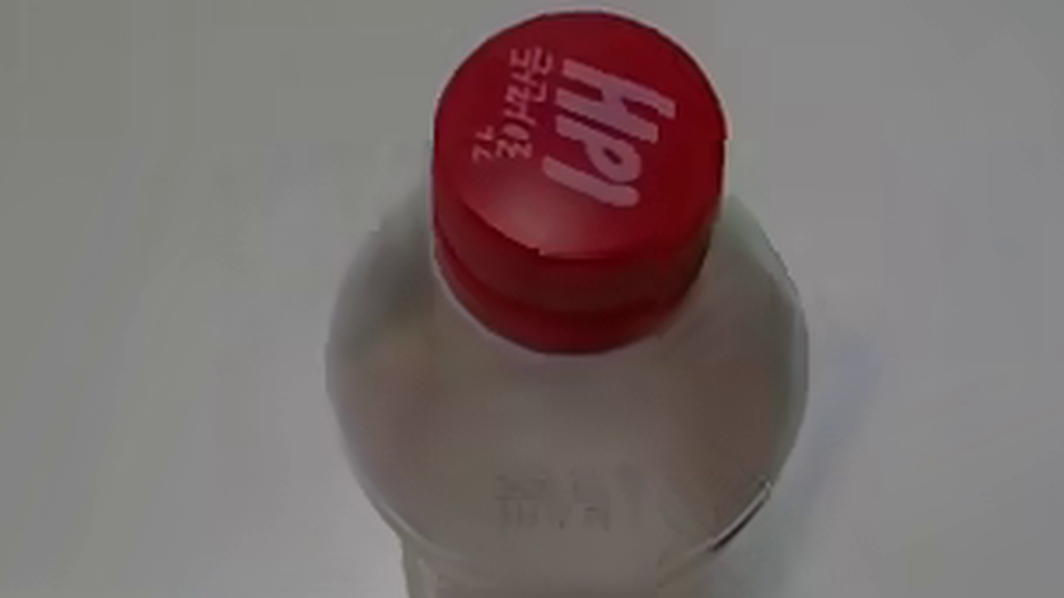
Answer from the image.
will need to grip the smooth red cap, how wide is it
Probably around 2.9 centimeters.
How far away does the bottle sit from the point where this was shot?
Around 15.8 centimeters.
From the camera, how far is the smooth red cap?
13.8 centimeters from the camera.
